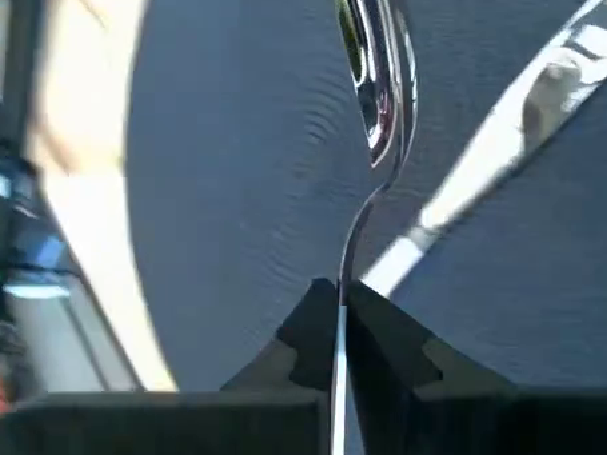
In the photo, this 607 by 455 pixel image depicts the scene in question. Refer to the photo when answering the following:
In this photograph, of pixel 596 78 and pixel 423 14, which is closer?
pixel 596 78

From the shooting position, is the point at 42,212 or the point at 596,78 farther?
the point at 42,212

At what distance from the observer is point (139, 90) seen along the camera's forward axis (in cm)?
32.7

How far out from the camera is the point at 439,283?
170mm

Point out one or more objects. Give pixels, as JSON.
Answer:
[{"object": "bowl", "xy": [371, 66]}]

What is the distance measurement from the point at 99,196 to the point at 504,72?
1.160 ft

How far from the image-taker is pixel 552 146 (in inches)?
5.52

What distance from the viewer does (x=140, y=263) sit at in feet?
1.127

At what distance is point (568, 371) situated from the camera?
14.1 cm

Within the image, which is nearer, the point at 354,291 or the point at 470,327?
the point at 354,291

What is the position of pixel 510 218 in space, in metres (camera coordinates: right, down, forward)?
(0.072, -0.003, 0.151)

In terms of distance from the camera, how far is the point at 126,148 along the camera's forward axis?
1.147 ft

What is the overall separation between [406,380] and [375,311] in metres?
0.025

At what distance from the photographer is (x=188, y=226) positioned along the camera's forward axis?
0.956 feet

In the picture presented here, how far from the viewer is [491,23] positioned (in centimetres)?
15.0

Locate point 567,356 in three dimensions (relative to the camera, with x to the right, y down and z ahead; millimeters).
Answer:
(86, 42, 141)

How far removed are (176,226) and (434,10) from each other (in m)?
0.212

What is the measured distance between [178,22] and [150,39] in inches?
1.52
